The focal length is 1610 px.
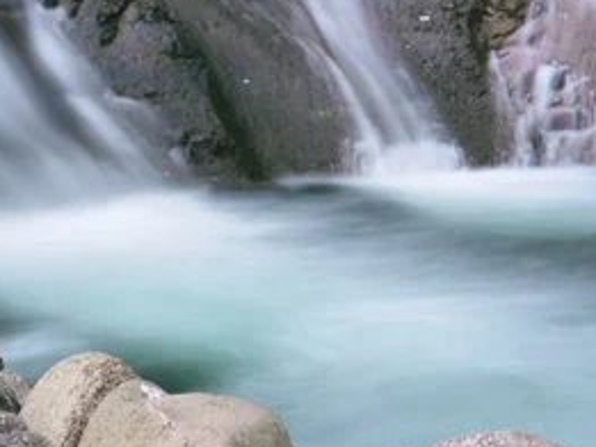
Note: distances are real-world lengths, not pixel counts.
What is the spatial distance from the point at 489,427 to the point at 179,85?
10.2 feet

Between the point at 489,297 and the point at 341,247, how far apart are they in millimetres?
775

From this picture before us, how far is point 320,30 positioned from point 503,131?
1052mm

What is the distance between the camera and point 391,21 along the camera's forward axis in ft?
27.1

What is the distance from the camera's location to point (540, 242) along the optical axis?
6683mm

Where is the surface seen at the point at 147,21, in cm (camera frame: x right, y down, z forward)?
(-72, -97, 767)

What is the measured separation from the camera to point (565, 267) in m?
6.39

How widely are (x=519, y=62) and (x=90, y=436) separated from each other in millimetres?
5218

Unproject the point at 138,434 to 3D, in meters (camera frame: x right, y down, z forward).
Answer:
(-0.31, 0.41, 3.12)

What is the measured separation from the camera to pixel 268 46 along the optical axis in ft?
25.9

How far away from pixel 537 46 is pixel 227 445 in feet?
18.0

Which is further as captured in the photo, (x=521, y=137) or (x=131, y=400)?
(x=521, y=137)

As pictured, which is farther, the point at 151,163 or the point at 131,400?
the point at 151,163

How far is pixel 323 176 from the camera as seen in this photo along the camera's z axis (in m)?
7.51

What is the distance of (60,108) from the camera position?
7.26m

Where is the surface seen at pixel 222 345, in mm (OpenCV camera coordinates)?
(-257, 416, 5493)

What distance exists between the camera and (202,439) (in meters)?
3.01

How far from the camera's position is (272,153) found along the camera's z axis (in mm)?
7463

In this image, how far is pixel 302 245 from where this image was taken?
6.55 metres

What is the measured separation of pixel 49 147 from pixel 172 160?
0.56 m
